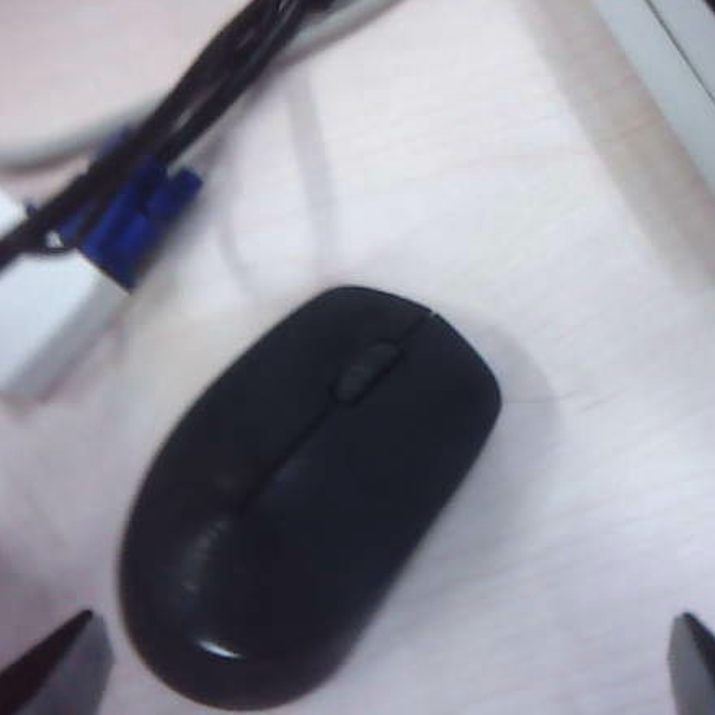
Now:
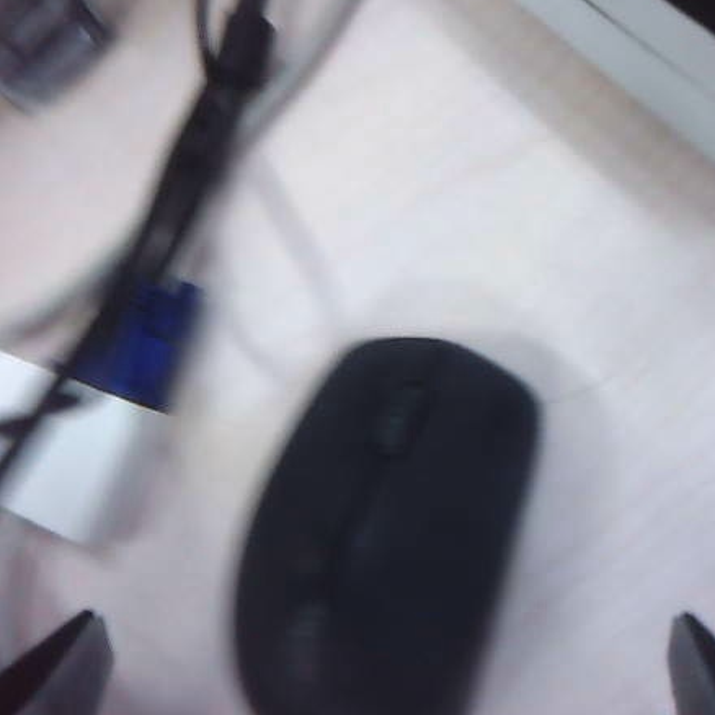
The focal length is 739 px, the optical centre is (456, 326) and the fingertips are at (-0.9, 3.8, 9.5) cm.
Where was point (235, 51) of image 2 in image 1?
out of view
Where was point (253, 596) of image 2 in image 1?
[162, 497]
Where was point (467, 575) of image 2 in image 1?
[382, 540]
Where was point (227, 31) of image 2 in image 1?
out of view
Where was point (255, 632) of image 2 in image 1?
[153, 533]
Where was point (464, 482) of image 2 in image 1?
[408, 450]
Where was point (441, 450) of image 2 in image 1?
[395, 413]
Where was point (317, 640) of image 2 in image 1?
[212, 561]
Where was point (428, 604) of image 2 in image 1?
[334, 557]
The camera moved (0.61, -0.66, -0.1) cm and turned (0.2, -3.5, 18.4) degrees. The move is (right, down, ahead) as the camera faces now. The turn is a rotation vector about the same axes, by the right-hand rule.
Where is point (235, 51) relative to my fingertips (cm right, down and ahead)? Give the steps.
Match in image 1: out of view, so can't triangulate
Depth: about 22.5 cm
Right of the camera = (x - centre x) * depth / focal length = (235 - 456) * 22.5 / 739 = -6.7 cm
Down from the camera = (y - centre y) * depth / focal length = (51 - 326) * 22.5 / 739 = -8.4 cm
Offset = (right, down, depth) - fingertips = (-6.7, -8.4, 22.5) - (-0.9, 3.8, 9.5) = (-5.8, -12.2, 13.0) cm
Between the fingers? no
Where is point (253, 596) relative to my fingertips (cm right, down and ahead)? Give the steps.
Match in image 1: (162, 497)
Lens distortion: small
Without the rotation = (162, 497) rotated by (-0.2, 3.5, -18.4) degrees = (280, 572)
Shift in x = 280 - 253 = 27 px
Pixels from centre = 280 - 456 = -176 px
Depth = (focal length * move right - pixels from centre * move ahead) / shift = (739 * 0.61 - (-176) * (-0.1)) / 27 = (450.79 - 17.6) / 27 = 433.19 / 27 = 16.0 cm
Right of the camera = (x - centre x) * depth / focal length = (253 - 456) * 16.0 / 739 = -4.4 cm
Down from the camera = (y - centre y) * depth / focal length = (596 - 326) * 16.0 / 739 = 5.8 cm
Offset = (right, down, depth) - fingertips = (-4.4, 5.8, 16.0) - (-0.9, 3.8, 9.5) = (-3.5, 2.0, 6.5) cm
Between the fingers? no
